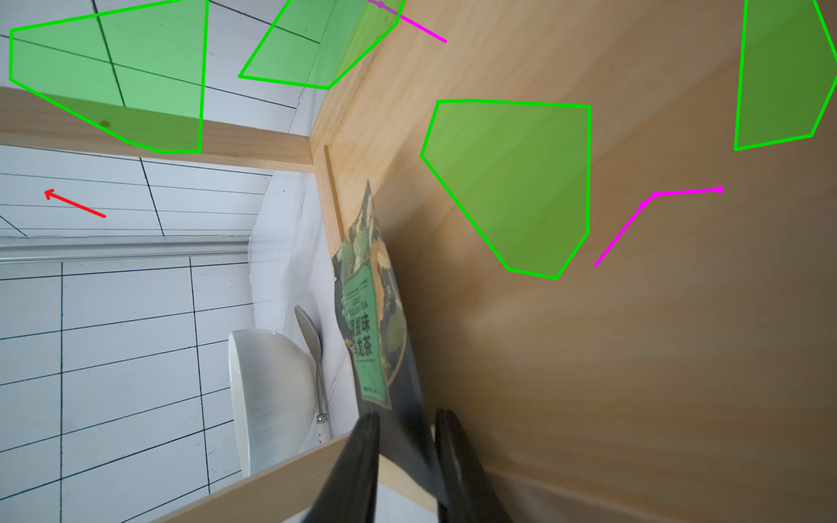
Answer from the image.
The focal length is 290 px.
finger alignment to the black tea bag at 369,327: 0.015 m to the left, then 0.018 m up.
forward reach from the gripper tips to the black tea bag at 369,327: 0.025 m.
